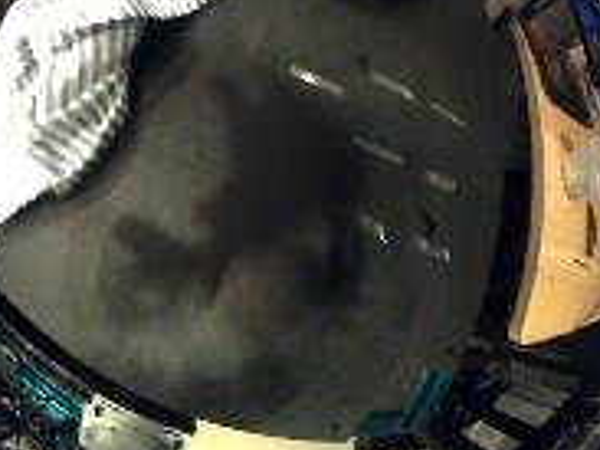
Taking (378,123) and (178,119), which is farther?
(378,123)

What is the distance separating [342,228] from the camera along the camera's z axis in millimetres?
205

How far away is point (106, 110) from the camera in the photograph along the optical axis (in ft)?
0.444

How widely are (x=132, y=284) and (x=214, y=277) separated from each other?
6.6cm

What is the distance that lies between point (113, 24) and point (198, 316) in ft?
0.733

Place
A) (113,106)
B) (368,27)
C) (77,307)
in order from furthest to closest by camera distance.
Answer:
(368,27), (77,307), (113,106)

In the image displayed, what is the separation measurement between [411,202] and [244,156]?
0.154 metres

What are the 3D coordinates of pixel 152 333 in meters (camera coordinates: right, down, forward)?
(-0.111, 0.094, 0.177)

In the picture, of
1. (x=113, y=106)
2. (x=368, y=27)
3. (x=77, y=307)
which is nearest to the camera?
(x=113, y=106)

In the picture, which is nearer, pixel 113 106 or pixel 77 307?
pixel 113 106

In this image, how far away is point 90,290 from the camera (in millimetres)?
164

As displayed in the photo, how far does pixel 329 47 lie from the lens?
19.8 centimetres

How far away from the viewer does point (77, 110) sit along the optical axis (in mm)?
115

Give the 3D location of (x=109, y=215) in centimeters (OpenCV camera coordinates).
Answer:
(-14.8, 0.3, 16.5)

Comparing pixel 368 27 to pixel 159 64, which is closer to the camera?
pixel 159 64

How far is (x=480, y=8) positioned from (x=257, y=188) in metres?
0.488

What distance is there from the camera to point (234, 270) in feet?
0.618

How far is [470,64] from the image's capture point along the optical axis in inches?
9.51

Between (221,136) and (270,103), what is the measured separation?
2.01 inches

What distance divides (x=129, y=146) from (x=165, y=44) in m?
0.104

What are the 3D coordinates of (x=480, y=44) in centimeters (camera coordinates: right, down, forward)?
(28.2, -23.5, 25.0)

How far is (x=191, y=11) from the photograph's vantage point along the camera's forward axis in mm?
166

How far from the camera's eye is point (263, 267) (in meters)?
0.193
